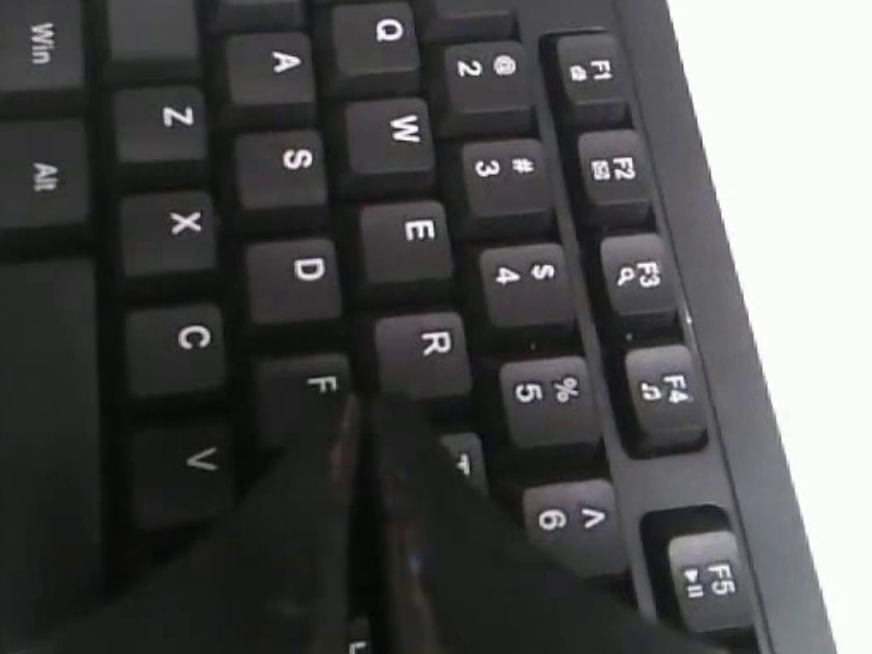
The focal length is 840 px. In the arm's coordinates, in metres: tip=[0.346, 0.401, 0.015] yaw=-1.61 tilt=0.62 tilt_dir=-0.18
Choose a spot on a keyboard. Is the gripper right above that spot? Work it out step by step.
Keyboard: pixel (242, 158)
Going straight down, the gripper lands at: (358, 497)
Error right in the image ≈ -0.020 m
Error up in the image ≈ 0.053 m
Image right, in the arm's axes = (cos(yaw), sin(yaw)) = (cos(-1.61), sin(-1.61)) = (-0.039, -0.999)
Image up, in the arm's axes = (-sin(yaw), cos(yaw)) = (0.999, -0.039)
Move = error right * image right + error up * image up = -0.020 * (-0.039, -0.999) + 0.053 * (0.999, -0.039) = (0.054, 0.018) m
New position = tip + move = (0.346, 0.401) + (0.054, 0.018) = (0.400, 0.419) m
Distance to move = sqrt(0.054^2 + 0.018^2) = 0.057 m
Lined up (within 0.02 m)? 0.057 >= 0.02, so no
